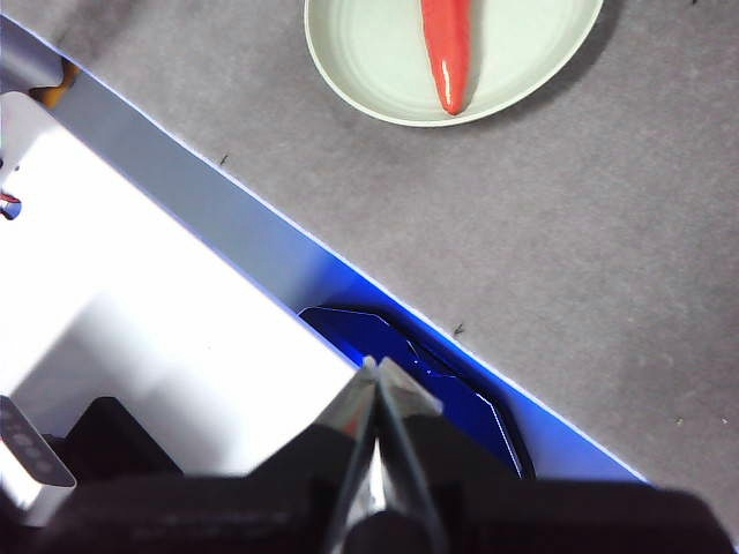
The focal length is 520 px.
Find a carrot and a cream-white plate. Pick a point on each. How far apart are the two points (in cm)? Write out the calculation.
Carrot: at (453, 83), depth ≈ 33.0 cm
Cream-white plate: at (365, 43), depth ≈ 37.6 cm
Gap in the image plane ≈ 7.3 cm
Depth gap = 37.6 − 33.0 = 4.6 cm
Straight-line distance = √(gap in the image plane² + depth gap²) = √(7.3² + 4.6²) = 8.6 cm
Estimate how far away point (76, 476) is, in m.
0.386
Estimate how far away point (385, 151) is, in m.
0.358
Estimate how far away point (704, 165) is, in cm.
30.0
